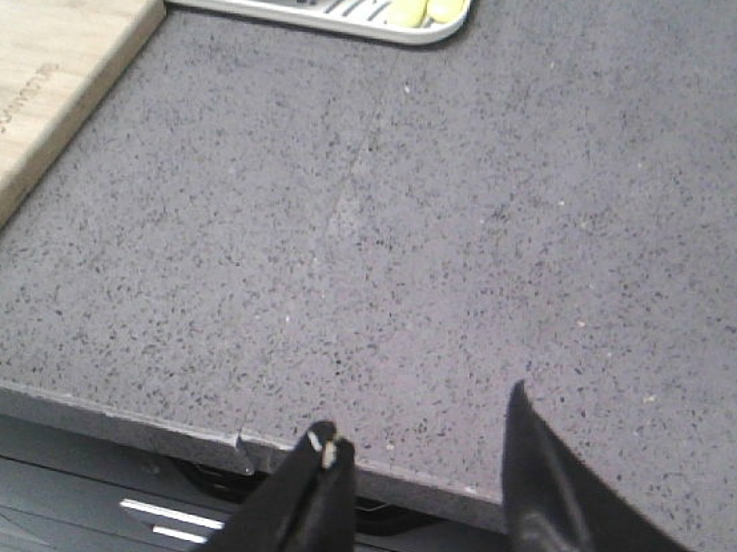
Input: Determine the lateral and vertical displacement of the end effector required to align it with the tray at pixel (x=341, y=7) in the gripper frame. [centimeters] Round it. Count right and down as positive.
Output: [-5, -9]
Input: Give the lateral move that would center the gripper on the wooden cutting board at pixel (x=65, y=37). [centimeters] Round it. Count right as positive.
Output: -22
Input: What is the forward (approach-axis) distance from the jaw tips to the tray at pixel (x=341, y=7) (centimeters)? Round it.
Output: 37
